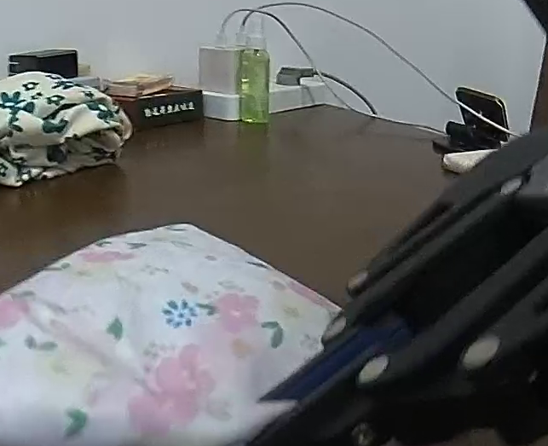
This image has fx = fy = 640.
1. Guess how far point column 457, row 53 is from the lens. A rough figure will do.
Looks like 1.26 meters.
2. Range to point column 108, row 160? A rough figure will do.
0.55 meters or so.
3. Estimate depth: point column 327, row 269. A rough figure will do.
Estimated at 0.36 meters.
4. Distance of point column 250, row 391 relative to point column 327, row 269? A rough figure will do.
Roughly 0.21 meters.
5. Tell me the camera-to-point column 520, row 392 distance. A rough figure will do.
0.10 meters, roughly.
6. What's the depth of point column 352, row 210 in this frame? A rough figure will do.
About 0.47 meters from the camera.
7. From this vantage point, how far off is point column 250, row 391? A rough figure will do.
The depth is 0.15 meters.
